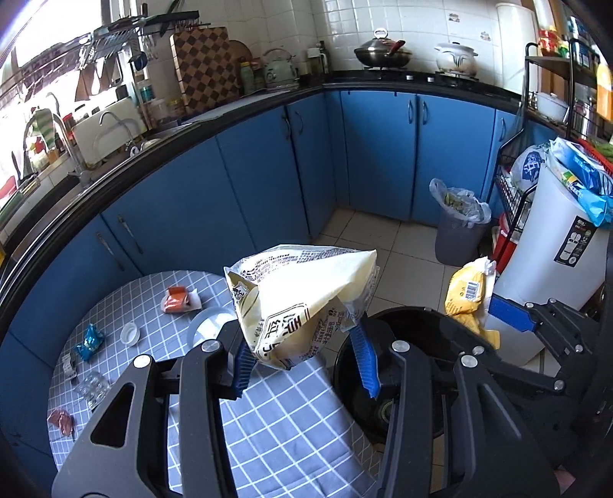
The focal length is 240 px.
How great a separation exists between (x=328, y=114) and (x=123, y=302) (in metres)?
1.140

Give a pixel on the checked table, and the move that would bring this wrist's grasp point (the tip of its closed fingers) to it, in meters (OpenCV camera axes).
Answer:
(268,421), offset (-0.039, 0.147, 0.065)

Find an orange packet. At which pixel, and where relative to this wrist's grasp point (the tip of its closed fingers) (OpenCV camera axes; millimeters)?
(176, 299), offset (-183, 40, 164)

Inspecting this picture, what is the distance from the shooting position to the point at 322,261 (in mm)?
95

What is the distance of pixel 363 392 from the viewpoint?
1.409 ft

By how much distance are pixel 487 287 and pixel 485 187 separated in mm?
1060

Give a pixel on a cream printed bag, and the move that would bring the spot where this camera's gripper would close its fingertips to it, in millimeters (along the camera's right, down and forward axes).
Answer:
(299, 302), offset (-2, -15, -48)

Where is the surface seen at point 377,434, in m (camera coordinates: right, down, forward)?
(0.147, 0.382, 0.355)

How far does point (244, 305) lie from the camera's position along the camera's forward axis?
0.090 meters

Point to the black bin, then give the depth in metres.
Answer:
(408, 325), 0.363 metres

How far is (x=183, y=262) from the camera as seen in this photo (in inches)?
22.71

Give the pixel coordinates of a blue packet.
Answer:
(88, 341)

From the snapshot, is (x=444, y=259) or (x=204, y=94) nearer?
(x=204, y=94)

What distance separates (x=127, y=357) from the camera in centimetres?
25.6

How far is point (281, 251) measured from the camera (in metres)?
0.106

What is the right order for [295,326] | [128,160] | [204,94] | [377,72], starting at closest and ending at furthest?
1. [295,326]
2. [128,160]
3. [204,94]
4. [377,72]

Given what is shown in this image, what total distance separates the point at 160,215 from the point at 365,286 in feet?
1.806

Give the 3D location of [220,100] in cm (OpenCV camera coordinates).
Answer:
(-40.0, -68.7, 90.5)

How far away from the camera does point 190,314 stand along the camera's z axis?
31.0cm

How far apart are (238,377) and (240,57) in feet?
5.013

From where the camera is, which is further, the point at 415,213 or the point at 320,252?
the point at 415,213

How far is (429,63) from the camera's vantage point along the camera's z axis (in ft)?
3.082
